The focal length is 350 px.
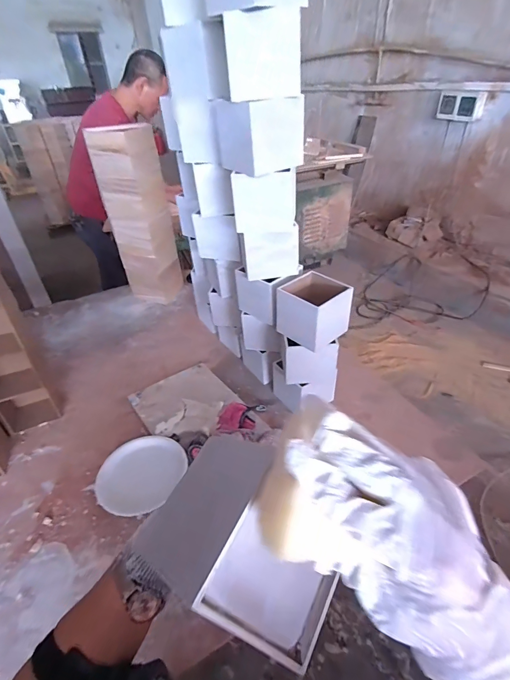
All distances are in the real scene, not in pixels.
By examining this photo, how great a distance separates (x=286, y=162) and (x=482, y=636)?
2.142 ft

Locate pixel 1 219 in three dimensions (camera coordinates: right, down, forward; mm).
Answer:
(-1303, -617, 1801)

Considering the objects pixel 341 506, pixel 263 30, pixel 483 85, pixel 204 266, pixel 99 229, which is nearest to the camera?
pixel 341 506

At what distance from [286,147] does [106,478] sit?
0.70m

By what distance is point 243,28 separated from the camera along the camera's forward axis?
512mm

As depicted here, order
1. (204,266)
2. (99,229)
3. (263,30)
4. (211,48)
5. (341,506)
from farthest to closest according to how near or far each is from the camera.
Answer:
(99,229) → (204,266) → (211,48) → (263,30) → (341,506)

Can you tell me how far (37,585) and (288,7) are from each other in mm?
987

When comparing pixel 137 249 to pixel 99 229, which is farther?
pixel 99 229

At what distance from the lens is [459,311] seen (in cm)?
226.4

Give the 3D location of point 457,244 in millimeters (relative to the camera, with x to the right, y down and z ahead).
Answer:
(1448, -685, 2511)

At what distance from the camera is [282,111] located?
0.58m

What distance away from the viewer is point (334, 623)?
1.08 meters

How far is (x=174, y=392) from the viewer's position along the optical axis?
922 millimetres

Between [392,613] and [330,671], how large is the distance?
114.8 cm

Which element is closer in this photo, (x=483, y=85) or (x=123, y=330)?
(x=123, y=330)

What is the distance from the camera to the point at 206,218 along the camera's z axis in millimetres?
800

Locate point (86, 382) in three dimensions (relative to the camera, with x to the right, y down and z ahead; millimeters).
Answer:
(-470, 117, 978)

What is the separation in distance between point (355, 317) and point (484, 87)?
1.56 m

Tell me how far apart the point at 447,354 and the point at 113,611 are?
209.3 centimetres

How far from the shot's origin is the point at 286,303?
0.72 metres

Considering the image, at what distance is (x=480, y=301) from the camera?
7.095ft

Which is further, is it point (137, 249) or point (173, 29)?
point (137, 249)

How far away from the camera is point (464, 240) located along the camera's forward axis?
248.8 centimetres
